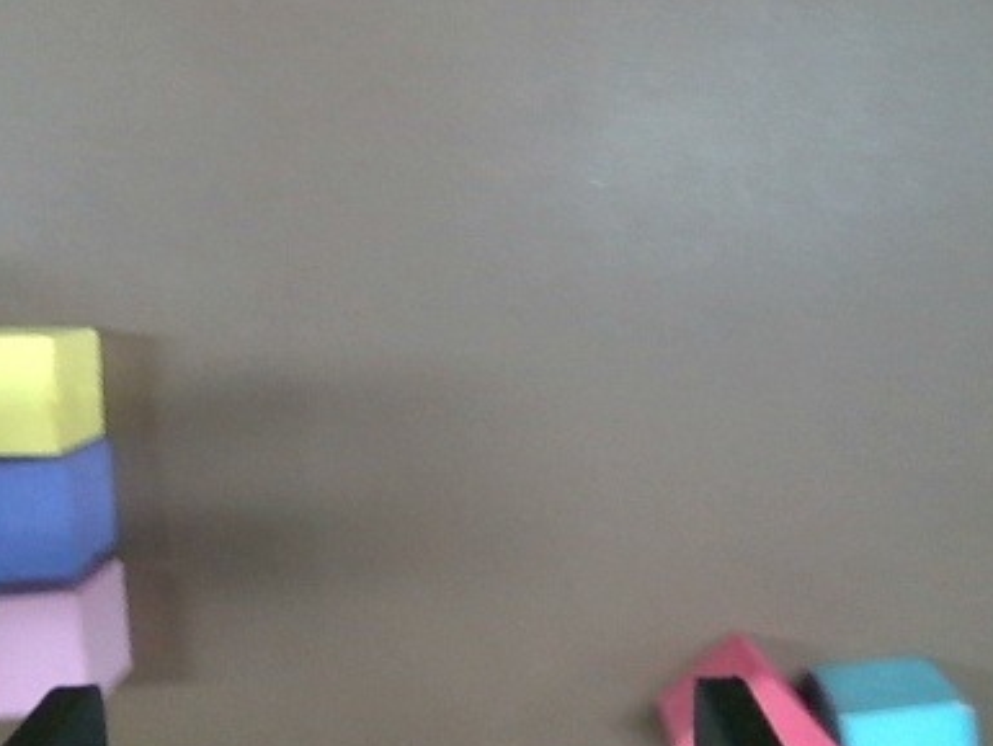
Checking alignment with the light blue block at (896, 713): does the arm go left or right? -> right
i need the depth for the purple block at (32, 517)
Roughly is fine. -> 49 cm
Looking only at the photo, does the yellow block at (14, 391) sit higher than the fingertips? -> yes
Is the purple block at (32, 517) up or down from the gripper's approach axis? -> down
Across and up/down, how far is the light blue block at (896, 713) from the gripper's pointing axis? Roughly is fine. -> right: 22 cm and down: 17 cm
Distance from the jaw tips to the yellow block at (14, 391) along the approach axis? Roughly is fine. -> 32 cm
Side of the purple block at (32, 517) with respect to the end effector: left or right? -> left
